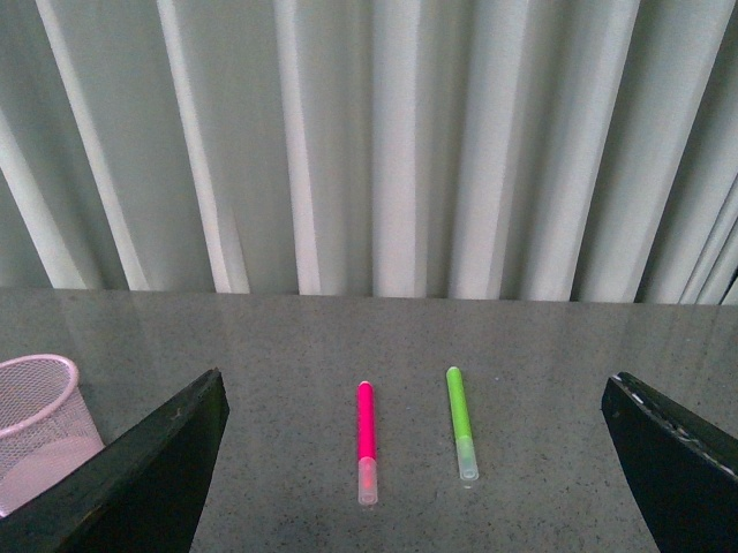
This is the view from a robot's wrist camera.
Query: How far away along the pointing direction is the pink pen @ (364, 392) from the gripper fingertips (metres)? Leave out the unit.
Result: 0.272
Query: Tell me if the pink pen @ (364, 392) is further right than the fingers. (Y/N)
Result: N.
